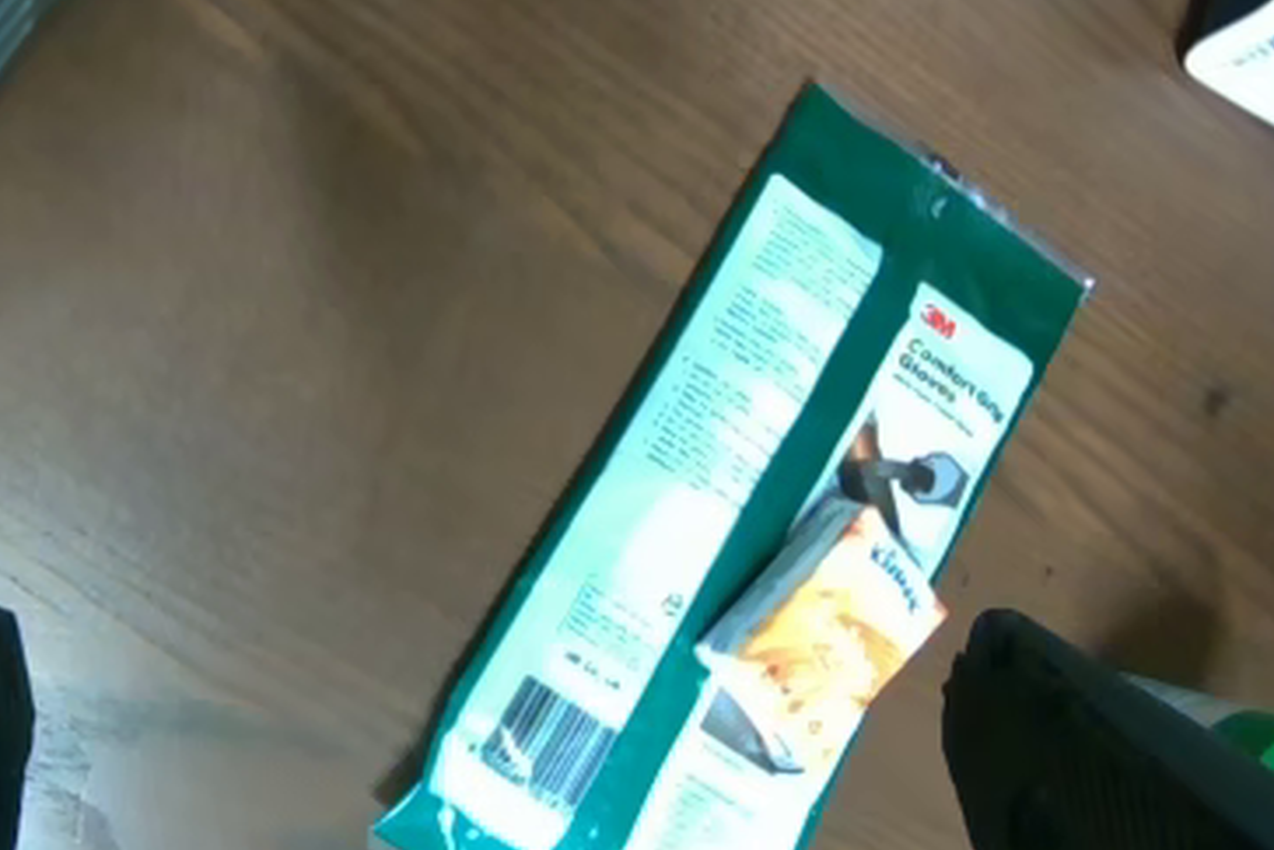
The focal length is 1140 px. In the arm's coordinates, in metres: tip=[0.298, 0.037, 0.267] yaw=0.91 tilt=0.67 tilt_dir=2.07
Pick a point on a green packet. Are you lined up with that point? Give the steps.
Green packet: at (873, 313)
Spot straight below the gripper: (225, 497)
Offset right in the image ≈ 0.227 m
Offset up in the image ≈ 0.065 m
Image right, in the arm's axes = (cos(yaw), sin(yaw)) = (cos(0.91), sin(0.91)) = (0.614, 0.790)
Image up, in the arm's axes = (-sin(yaw), cos(yaw)) = (-0.790, 0.614)
Move = offset right × image right + offset up × image up = 0.227 × (0.614, 0.790) + 0.065 × (-0.790, 0.614) = (0.088, 0.219) m
New position = tip + move = (0.298, 0.037) + (0.088, 0.219) = (0.386, 0.256) m
Distance to move = √(0.088² + 0.219²) = 0.236 m
Lined up (within 0.02 m)? 0.236 ≥ 0.02, so no
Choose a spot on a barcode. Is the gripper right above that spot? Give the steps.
Barcode: at (544, 753)
Spot straight below the gripper: (225, 497)
Offset right in the image ≈ 0.100 m
Offset up in the image ≈ -0.080 m
Image right, in the arm's axes = (cos(yaw), sin(yaw)) = (cos(0.91), sin(0.91)) = (0.614, 0.790)
Image up, in the arm's axes = (-sin(yaw), cos(yaw)) = (-0.790, 0.614)
Move = offset right × image right + offset up × image up = 0.100 × (0.614, 0.790) + (-0.080) × (-0.790, 0.614) = (0.125, 0.030) m
New position = tip + move = (0.298, 0.037) + (0.125, 0.030) = (0.423, 0.067) m
Distance to move = √(0.125² + 0.030²) = 0.129 m
Lined up (within 0.02 m)? 0.129 ≥ 0.02, so no
